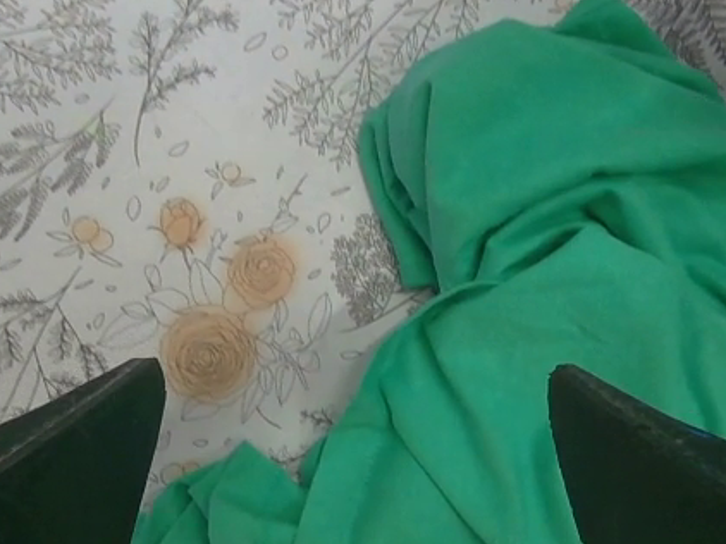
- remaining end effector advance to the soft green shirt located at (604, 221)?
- Roughly 9.6 cm ahead of the tips.
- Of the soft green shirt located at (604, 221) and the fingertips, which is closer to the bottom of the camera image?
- The fingertips are nearer the bottom of the camera image than the soft green shirt located at (604, 221).
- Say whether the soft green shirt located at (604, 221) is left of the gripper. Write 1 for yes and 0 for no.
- 0
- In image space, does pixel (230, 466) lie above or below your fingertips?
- In the image, pixel (230, 466) is below the fingertips.
